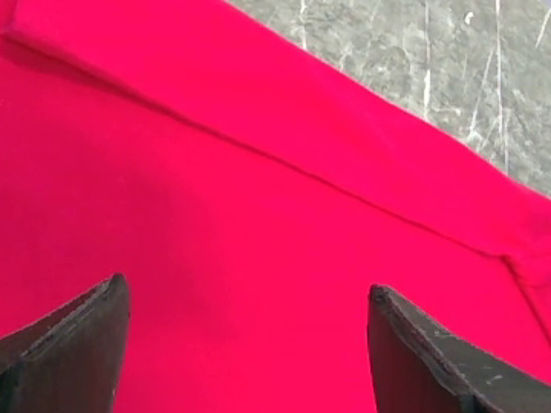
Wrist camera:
On which side, left or right, of the fingers is the red cloth at (138, 132)?
Answer: left
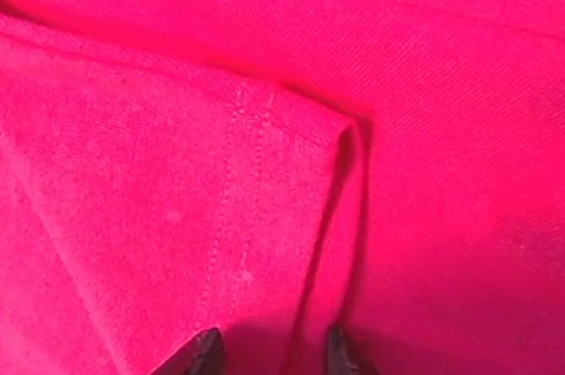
On which side, left or right, of the fingers is the red cloth at (82, 114)?
Answer: left
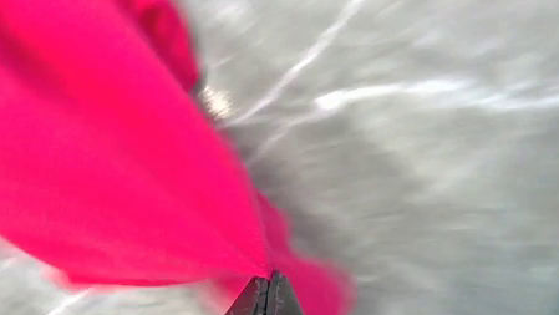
On which side, left or right, of the fingers is the red cloth at (37, 66)?
Answer: left
